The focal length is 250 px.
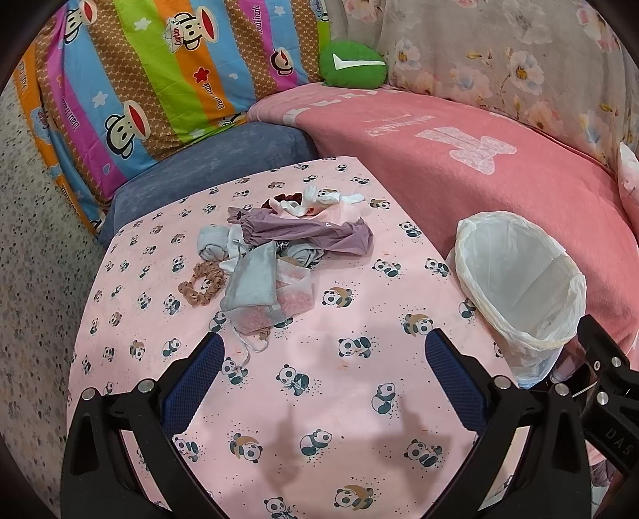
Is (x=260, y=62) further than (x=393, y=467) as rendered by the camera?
Yes

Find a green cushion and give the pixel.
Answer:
(354, 64)

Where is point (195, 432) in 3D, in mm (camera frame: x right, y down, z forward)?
(-139, 183, 188)

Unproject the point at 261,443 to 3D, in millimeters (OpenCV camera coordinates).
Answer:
(-61, 176, 184)

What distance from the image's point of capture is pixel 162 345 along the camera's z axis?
0.26 m

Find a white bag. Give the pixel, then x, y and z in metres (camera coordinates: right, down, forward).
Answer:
[519,280], at (0.381, 0.036, 0.370)

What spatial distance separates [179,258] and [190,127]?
28.81 inches

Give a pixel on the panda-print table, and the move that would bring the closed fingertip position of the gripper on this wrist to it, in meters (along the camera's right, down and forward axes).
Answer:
[320, 399], offset (-0.005, 0.100, 0.083)

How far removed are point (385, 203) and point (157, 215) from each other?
0.51 metres

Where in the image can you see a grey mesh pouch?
(253, 281)

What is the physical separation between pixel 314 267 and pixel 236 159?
53.6 cm

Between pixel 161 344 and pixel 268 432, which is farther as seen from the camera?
pixel 161 344

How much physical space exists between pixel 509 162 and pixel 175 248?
723 millimetres

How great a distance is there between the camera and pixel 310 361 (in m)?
0.24

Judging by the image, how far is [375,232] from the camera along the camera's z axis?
35.8cm

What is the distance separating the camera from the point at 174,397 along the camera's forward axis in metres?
0.06

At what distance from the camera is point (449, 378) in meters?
0.08

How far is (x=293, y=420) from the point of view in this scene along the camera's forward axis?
200 mm

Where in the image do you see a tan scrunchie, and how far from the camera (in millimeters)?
[197, 286], 325 millimeters

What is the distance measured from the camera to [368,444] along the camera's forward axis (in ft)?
0.58

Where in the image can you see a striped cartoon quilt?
(139, 80)

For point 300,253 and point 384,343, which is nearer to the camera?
point 384,343

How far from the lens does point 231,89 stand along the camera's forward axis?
0.78 meters
